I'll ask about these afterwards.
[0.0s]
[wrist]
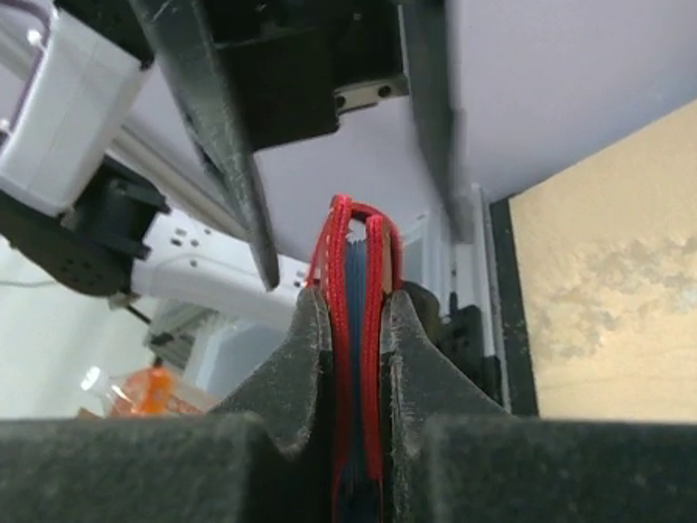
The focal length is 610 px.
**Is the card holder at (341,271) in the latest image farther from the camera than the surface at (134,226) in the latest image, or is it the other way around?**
the surface at (134,226) in the latest image

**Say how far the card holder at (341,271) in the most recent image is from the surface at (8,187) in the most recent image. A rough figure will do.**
~15 inches

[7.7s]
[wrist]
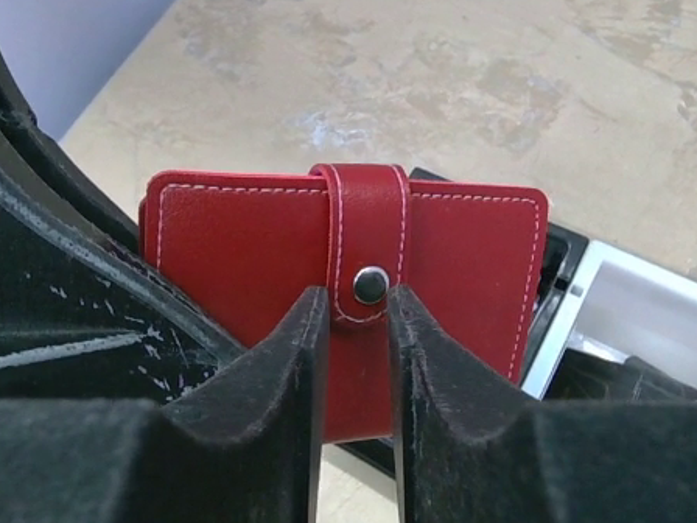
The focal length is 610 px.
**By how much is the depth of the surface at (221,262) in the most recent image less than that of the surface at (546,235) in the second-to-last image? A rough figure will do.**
20 inches

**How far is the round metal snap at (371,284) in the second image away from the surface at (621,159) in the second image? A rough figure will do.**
~15 inches

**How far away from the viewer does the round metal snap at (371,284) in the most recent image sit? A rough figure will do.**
~6 inches

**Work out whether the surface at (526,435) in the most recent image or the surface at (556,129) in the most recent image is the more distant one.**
the surface at (556,129) in the most recent image

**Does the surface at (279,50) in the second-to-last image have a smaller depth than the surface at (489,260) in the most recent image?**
no

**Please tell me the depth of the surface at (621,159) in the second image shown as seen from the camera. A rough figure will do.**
~18 inches

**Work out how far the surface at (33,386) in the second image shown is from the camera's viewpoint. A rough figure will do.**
~5 inches

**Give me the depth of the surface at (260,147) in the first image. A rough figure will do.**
~10 inches

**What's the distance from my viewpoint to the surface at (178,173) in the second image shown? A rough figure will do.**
~5 inches

